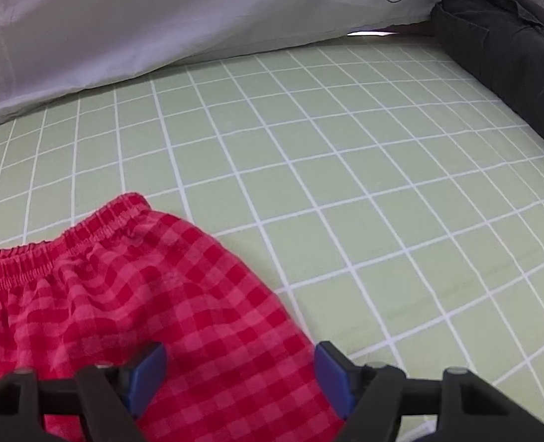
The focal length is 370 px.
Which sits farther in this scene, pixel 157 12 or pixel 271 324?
pixel 157 12

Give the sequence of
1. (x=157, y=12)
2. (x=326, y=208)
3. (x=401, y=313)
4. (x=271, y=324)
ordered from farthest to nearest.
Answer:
(x=157, y=12)
(x=326, y=208)
(x=401, y=313)
(x=271, y=324)

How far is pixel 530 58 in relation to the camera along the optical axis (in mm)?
284

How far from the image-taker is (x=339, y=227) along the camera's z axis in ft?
0.71

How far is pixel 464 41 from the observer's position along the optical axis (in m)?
0.35

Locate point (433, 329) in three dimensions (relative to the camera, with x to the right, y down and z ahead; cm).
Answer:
(8.5, 5.4, 17.4)

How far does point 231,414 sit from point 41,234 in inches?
6.77

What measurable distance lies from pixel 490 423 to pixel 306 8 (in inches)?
15.34

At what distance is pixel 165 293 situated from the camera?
154 mm

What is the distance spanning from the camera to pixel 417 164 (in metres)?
0.26

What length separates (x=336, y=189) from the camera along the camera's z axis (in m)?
0.24

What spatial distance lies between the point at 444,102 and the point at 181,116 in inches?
9.93

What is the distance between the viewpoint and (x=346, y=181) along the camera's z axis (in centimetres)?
24.4

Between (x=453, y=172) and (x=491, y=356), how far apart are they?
0.474 ft

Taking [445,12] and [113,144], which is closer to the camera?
[113,144]

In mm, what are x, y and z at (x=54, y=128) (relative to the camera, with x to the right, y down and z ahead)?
(-196, -90, 290)

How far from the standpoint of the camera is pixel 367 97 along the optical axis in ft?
1.06

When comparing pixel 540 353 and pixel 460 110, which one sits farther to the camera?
pixel 460 110

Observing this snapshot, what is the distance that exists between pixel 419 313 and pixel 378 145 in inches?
5.53

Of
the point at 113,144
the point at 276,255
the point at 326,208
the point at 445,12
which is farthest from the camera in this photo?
the point at 445,12

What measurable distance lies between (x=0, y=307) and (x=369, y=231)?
0.21 meters

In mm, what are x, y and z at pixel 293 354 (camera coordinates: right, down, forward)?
(9, 53, 141)

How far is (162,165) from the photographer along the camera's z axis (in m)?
0.25
